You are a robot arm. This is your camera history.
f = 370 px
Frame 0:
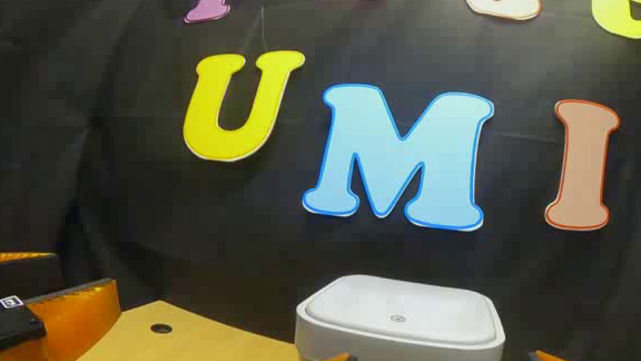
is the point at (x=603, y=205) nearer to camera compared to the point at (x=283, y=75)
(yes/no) yes
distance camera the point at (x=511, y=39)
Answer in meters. 0.626
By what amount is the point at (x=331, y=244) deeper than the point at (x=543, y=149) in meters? 0.130
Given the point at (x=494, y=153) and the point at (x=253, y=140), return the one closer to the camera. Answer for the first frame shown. point at (x=494, y=153)
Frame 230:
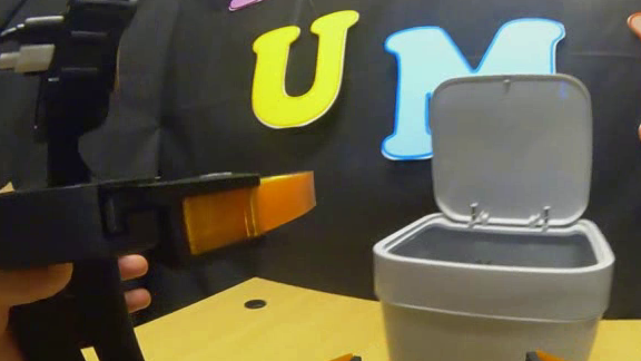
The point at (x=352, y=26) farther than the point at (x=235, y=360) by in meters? 0.170
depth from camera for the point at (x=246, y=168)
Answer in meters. 0.895
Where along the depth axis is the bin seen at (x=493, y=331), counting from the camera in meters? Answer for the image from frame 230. 0.215
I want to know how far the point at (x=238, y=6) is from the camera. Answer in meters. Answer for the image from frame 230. 0.944
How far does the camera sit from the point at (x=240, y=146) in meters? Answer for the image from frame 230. 0.900
